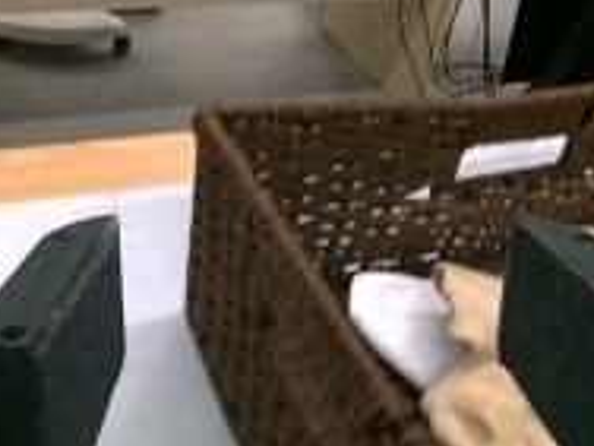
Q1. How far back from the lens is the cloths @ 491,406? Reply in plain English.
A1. 11.8in from the camera.

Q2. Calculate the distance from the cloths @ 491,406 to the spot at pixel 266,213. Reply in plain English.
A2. 5.4in or so.

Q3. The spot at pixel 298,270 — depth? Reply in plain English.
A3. That's 8.8in.

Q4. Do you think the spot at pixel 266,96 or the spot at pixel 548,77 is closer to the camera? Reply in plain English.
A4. That's the spot at pixel 548,77.

